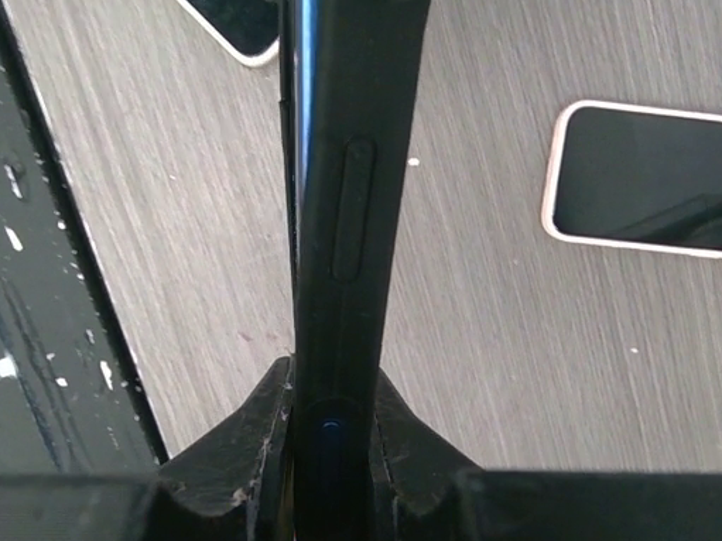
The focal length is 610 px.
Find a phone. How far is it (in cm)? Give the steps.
Location: (685, 182)
Edge pixels: (679, 251), (695, 112)
Apparent span = √((695 - 679)² + (251 - 112)²) = 140 px
Physical span ≈ 7.6 cm
Depth = focal length · physical span / apparent span = 610 · 7.6 / 140 = 33.1 cm
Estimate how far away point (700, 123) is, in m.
0.329
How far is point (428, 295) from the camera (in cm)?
35.9
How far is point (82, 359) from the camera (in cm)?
36.7
